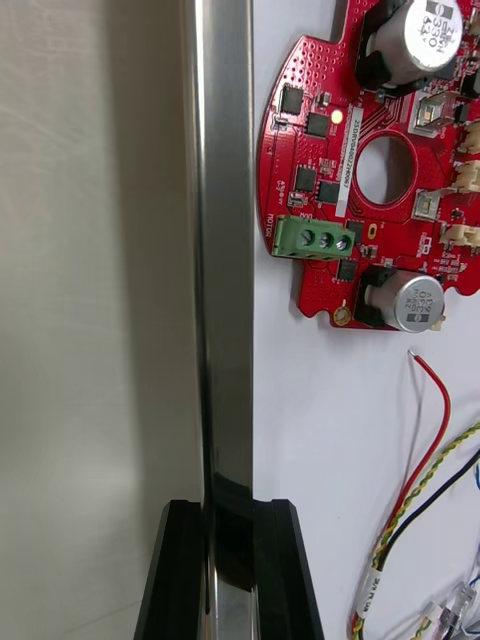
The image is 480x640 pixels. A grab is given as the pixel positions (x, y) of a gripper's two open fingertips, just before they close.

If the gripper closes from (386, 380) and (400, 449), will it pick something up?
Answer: No

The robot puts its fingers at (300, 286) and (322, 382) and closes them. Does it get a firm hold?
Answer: No

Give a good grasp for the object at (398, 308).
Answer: [[388, 356], [402, 235]]

